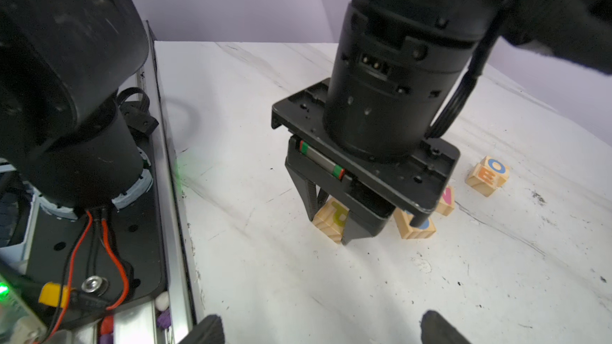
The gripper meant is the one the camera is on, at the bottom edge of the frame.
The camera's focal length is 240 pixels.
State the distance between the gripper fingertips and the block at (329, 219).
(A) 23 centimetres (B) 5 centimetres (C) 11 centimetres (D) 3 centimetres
C

